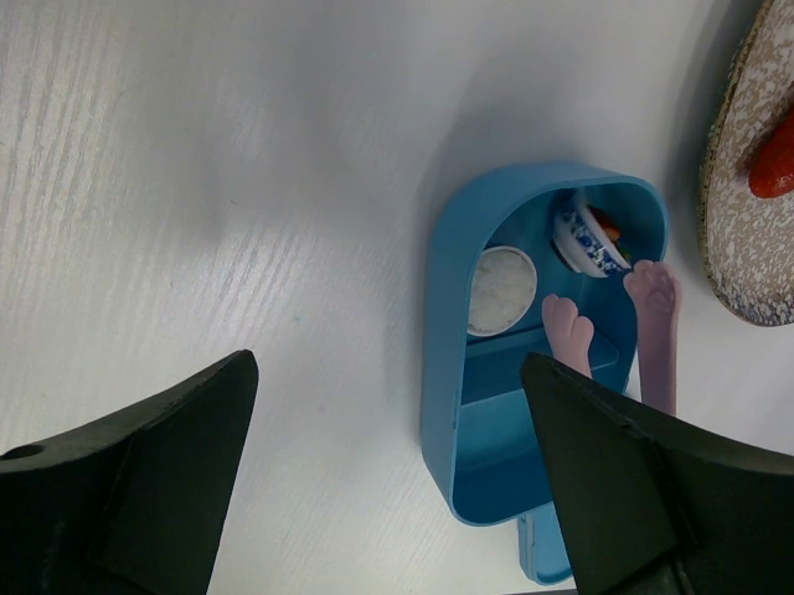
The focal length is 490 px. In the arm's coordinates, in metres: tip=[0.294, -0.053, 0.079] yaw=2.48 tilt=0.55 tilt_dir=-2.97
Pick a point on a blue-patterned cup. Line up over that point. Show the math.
Blue-patterned cup: pixel (589, 238)
Going straight down, the gripper lands at: (331, 277)
Error right in the image ≈ 0.107 m
Error up in the image ≈ 0.015 m
Image right, in the arm's axes = (cos(yaw), sin(yaw)) = (cos(2.48), sin(2.48)) = (-0.789, 0.614)
Image up, in the arm's axes = (-sin(yaw), cos(yaw)) = (-0.614, -0.789)
Move = error right × image right + error up × image up = 0.107 × (-0.789, 0.614) + 0.015 × (-0.614, -0.789) = (-0.094, 0.054) m
Target = tip + move = (0.294, -0.053) + (-0.094, 0.054) = (0.200, 0.001) m
Distance to move = √((-0.094)² + 0.054²) = 0.108 m
Lined up already (within 0.02 m)? 0.108 ≥ 0.02, so no
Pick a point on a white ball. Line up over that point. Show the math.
White ball: pixel (501, 289)
Going straight down, the gripper lands at: (331, 277)
Error right in the image ≈ 0.067 m
Error up in the image ≈ -0.003 m
Image right, in the arm's axes = (cos(yaw), sin(yaw)) = (cos(2.48), sin(2.48)) = (-0.789, 0.614)
Image up, in the arm's axes = (-sin(yaw), cos(yaw)) = (-0.614, -0.789)
Move = error right × image right + error up × image up = 0.067 × (-0.789, 0.614) + (-0.003) × (-0.614, -0.789) = (-0.051, 0.044) m
Target = tip + move = (0.294, -0.053) + (-0.051, 0.044) = (0.243, -0.009) m
Distance to move = √((-0.051)² + 0.044²) = 0.067 m
Lined up already (within 0.02 m)? 0.067 ≥ 0.02, so no
